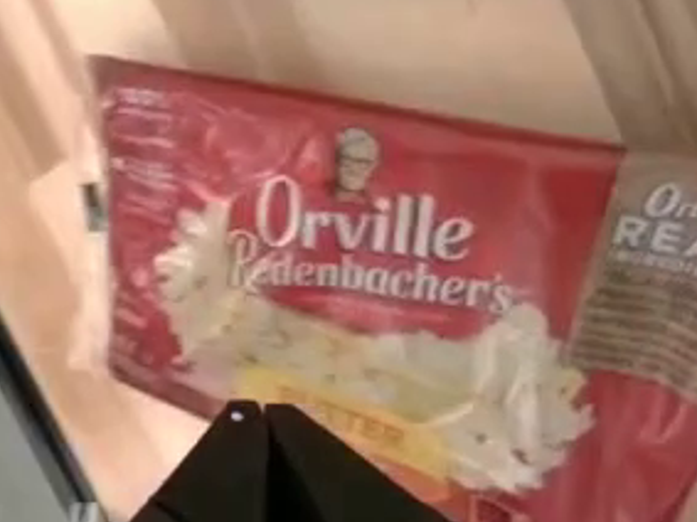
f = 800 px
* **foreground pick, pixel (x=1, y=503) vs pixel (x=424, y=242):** pixel (x=424, y=242)
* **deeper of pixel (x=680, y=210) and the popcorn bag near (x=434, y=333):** the popcorn bag near (x=434, y=333)
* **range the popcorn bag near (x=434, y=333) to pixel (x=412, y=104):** 52 millimeters
